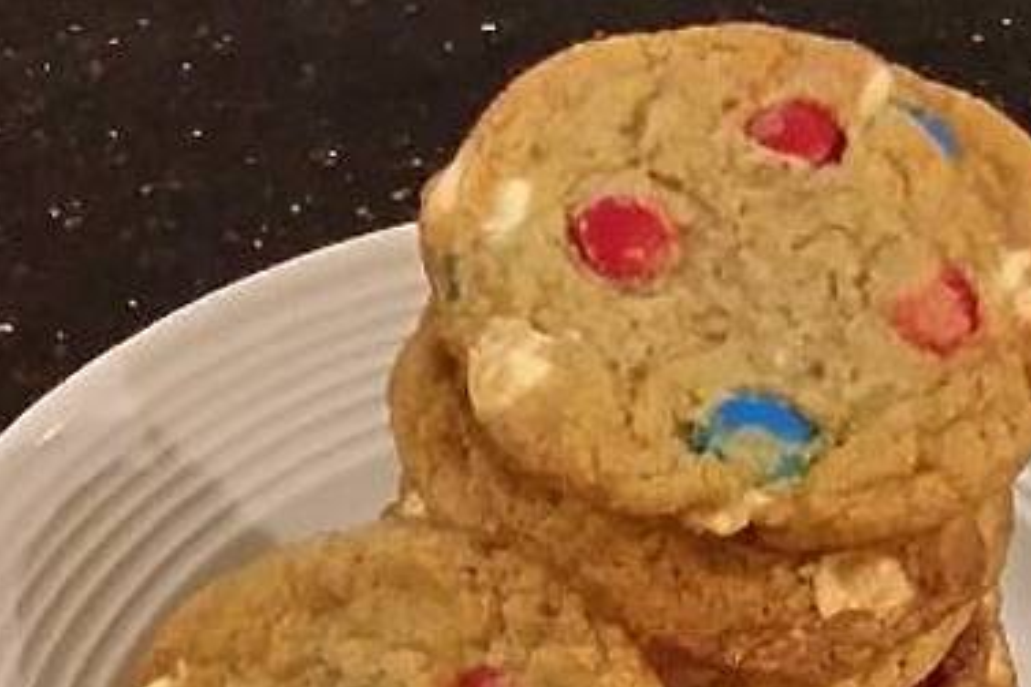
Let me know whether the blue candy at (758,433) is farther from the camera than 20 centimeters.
Yes

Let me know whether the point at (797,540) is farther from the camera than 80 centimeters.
No

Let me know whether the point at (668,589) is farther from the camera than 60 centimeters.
No

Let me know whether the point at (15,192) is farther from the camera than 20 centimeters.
Yes

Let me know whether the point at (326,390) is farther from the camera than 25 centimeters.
Yes

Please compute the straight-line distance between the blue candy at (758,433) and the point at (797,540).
I get 1.2 centimeters.

